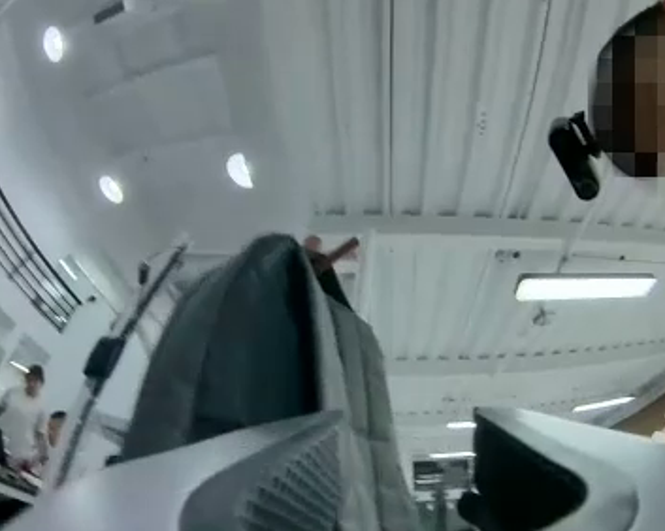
Q: From where the camera sits, does the spot at (475,193) lie nearer than the spot at (637,315)? Return a boolean.
A: True
Q: From where the camera sits, does the spot at (392,91) lie nearer than the spot at (198,193)? Return a boolean.
A: True
Q: From where the camera sits, does the spot at (422,373) lie nearer than the spot at (411,285)? Return a boolean.
A: False
